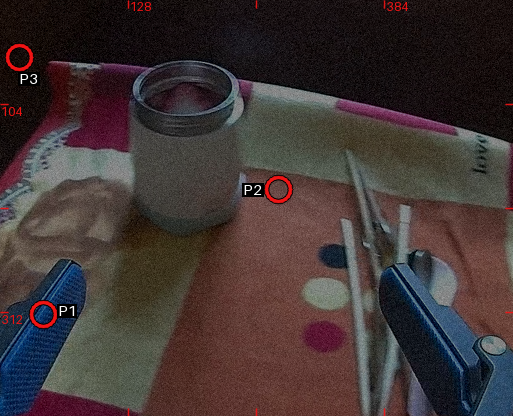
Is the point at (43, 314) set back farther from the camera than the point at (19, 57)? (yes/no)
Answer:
no
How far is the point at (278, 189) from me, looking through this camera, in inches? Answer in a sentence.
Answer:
The scene depth at the point at (278, 189) is 15.0 inches.
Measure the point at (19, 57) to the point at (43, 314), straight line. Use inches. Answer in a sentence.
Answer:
The point at (43, 314) lies at a distance from the point at (19, 57) of about 36.0 inches.
